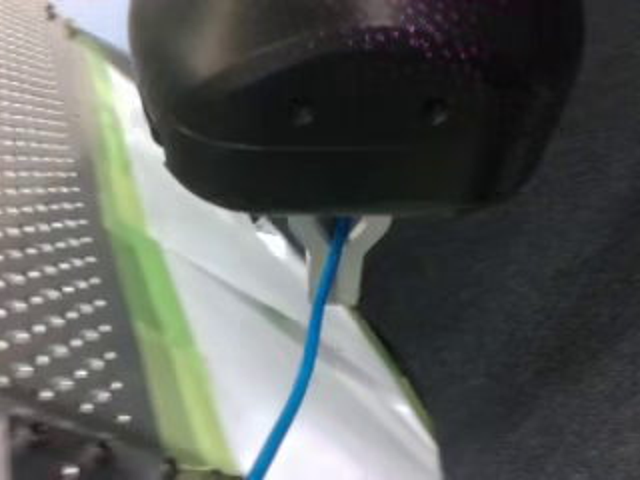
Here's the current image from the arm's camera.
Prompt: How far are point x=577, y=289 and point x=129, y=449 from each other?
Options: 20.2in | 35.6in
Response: 20.2in

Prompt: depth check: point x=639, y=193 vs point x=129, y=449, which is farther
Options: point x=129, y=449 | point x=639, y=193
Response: point x=639, y=193

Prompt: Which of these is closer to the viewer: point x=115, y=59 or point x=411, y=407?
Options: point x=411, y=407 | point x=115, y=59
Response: point x=411, y=407

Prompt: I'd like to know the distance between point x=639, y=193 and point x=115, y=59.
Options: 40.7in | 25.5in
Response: 25.5in

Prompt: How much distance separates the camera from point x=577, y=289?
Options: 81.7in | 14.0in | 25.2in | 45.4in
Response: 25.2in

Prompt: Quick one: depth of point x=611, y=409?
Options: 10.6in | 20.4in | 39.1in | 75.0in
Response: 20.4in

